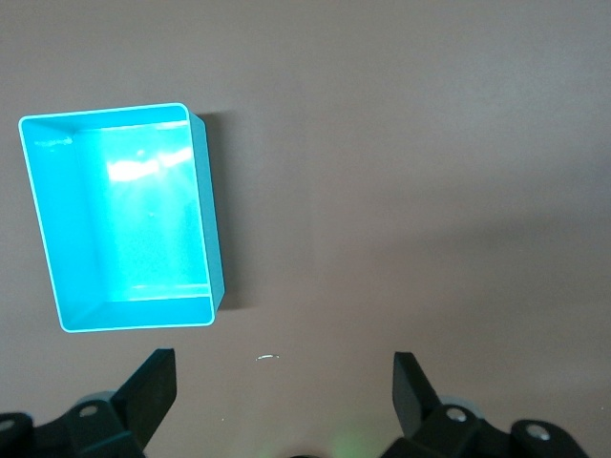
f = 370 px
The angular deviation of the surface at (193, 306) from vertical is 3 deg.
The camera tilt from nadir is 10 deg.
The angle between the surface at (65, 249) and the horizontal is 85 deg.
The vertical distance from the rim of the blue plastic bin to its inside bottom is 0.093 metres.
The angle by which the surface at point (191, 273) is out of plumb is 90 deg.
